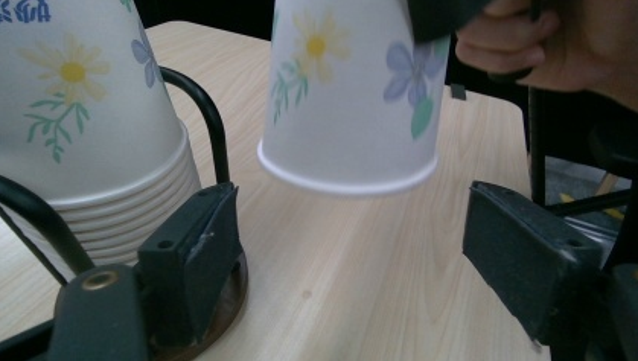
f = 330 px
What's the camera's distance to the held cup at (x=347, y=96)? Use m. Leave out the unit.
0.101
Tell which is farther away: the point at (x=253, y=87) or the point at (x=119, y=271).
point at (x=253, y=87)
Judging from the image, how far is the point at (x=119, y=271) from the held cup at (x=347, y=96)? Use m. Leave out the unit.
0.074
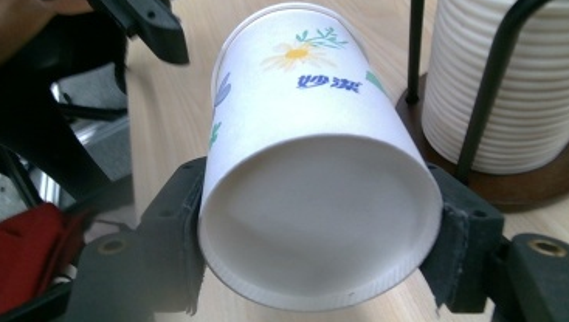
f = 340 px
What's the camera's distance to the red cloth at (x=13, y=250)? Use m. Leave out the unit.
0.288
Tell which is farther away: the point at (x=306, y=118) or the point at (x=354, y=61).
point at (x=354, y=61)
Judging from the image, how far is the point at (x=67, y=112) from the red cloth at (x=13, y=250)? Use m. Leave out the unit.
1.161
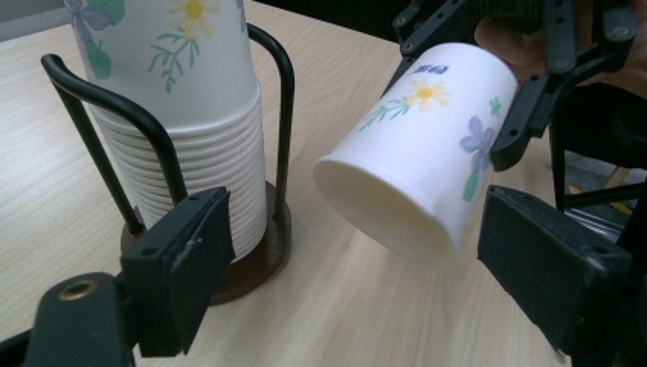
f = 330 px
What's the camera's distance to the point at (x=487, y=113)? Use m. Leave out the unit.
0.130
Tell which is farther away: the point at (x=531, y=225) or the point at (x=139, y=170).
point at (x=139, y=170)
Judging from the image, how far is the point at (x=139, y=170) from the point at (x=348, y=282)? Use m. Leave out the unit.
0.139
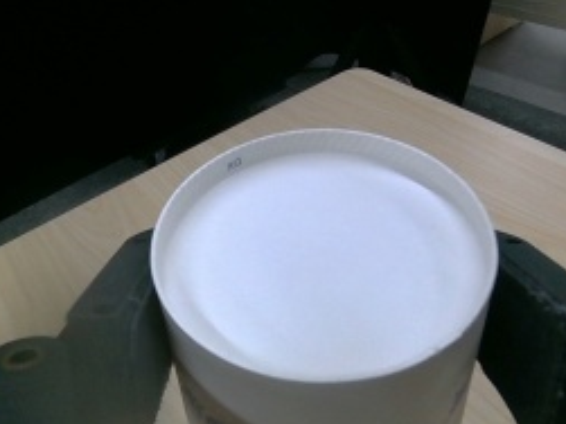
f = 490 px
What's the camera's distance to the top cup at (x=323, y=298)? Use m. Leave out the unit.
0.076
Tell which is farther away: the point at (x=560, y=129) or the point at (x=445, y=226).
point at (x=560, y=129)
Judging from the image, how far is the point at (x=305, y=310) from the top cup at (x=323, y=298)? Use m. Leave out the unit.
0.003
